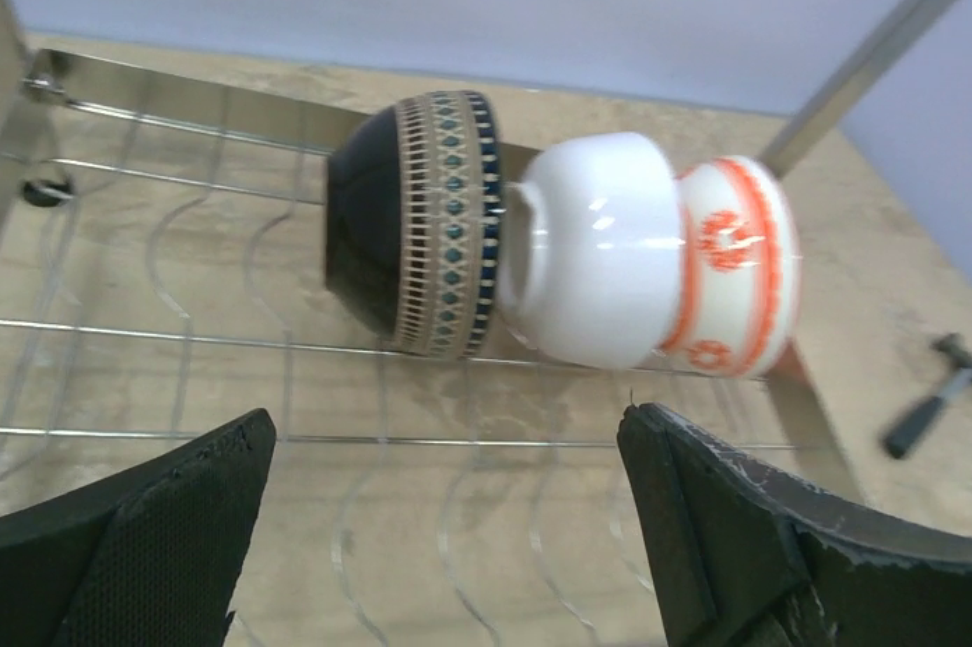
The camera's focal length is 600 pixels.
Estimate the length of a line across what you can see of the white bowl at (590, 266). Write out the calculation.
Actual span: about 9.9 cm
Edge pixels: (590, 136), (590, 365)
Span in pixels = 365 - 136 = 229 px
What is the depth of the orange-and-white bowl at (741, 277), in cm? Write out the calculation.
Actual span: about 10.2 cm
Edge pixels: (723, 376), (748, 158)
Span in pixels = sqrt((748 - 723)^2 + (376 - 158)^2) = 219 px
Depth = focal length * actual span / span in pixels = 600 * 10.2 / 219 = 27.9 cm
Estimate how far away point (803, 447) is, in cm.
30.1
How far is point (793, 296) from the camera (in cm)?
25.5
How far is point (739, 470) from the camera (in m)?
0.10
